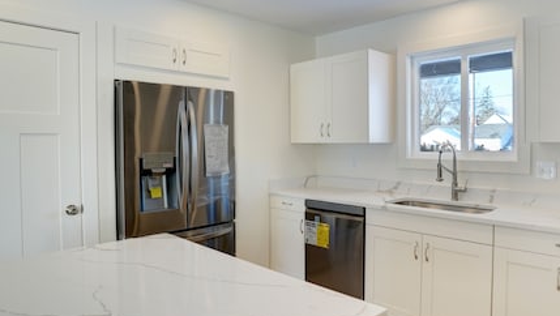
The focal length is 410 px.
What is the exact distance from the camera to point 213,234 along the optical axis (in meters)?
3.31

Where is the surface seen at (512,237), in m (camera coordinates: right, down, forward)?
(1.34, 0.45, 2.26)

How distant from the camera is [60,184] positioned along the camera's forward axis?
270 centimetres

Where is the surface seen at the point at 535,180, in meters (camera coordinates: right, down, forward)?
(1.77, 0.16, 2.69)

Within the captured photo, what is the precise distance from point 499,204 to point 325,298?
2.15 meters

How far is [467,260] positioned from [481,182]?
774mm

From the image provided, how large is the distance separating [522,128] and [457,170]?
589 mm

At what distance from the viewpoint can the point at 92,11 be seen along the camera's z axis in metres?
2.81

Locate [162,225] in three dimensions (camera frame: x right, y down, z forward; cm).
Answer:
(-83, 48, 300)

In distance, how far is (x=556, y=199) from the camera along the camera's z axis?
2581 millimetres

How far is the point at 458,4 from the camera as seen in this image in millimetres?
3054

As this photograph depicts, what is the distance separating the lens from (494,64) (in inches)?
116

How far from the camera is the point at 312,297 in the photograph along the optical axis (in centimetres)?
124

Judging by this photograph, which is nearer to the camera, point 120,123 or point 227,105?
point 120,123

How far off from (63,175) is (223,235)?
4.10 feet

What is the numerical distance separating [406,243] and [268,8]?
7.03ft

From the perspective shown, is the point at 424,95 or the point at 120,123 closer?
the point at 120,123

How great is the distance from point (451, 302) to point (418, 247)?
0.39 m

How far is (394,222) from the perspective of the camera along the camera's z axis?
9.32ft

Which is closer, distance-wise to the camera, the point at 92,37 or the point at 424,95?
the point at 92,37

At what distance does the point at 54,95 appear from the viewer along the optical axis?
266 cm
